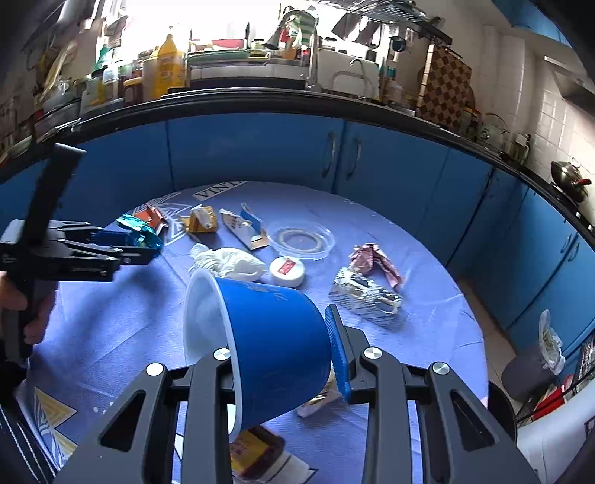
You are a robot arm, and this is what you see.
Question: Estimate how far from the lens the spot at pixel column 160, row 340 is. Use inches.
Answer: 6.9 in.

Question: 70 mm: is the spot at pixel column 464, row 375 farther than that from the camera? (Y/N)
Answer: Y.

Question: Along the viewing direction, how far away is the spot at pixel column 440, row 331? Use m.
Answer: 0.215 m.

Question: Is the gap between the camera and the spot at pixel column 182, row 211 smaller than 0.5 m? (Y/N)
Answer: Y.

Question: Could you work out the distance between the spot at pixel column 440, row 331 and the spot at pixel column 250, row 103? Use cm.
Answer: 47.7 cm.

